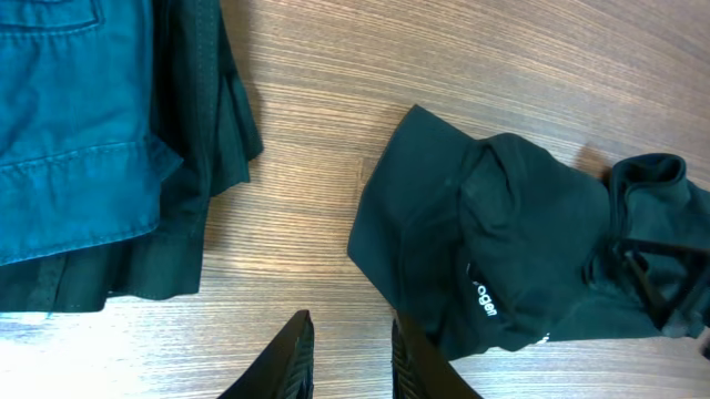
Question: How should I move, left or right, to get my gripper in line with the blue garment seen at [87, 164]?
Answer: Left.

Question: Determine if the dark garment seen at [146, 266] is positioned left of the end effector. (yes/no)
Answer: Yes.

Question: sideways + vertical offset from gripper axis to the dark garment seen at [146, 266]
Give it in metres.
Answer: Left by 0.115m, then down by 0.048m.

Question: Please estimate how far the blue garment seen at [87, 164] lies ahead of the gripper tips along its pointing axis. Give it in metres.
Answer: 0.069m.

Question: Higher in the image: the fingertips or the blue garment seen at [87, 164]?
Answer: The blue garment seen at [87, 164].

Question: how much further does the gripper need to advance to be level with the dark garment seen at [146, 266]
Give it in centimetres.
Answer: 9.1cm.

